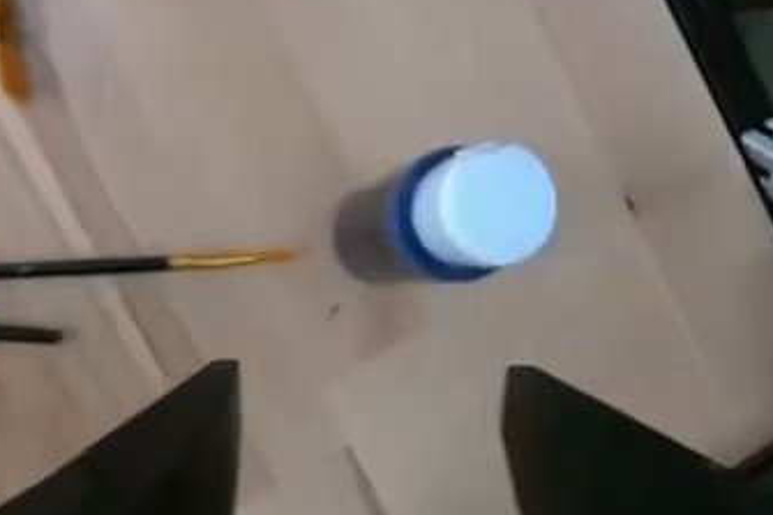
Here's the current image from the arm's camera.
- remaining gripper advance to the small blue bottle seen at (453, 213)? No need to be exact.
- Approximately 6 centimetres.
